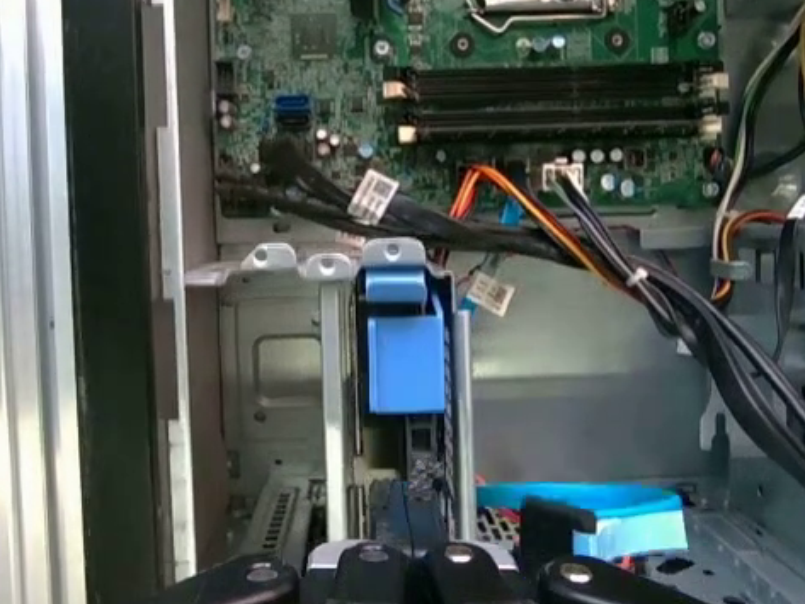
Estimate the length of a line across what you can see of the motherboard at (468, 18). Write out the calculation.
True span ≈ 24.8 cm
Opposite edges: (213, 18), (719, 18)
Span in the image = 719 - 213 = 506 px
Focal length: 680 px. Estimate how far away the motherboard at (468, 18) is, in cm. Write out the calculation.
Distance from the camera = focal length × true span / span in the image = 680 × 24.8 / 506 = 33.3 cm
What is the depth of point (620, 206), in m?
0.33
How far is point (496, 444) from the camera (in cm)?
34.9
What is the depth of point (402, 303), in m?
0.19
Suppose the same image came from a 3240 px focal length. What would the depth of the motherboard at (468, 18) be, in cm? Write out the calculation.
Distance from the camera = focal length × true span / span in the image = 3240 × 24.8 / 506 = 158.8 cm
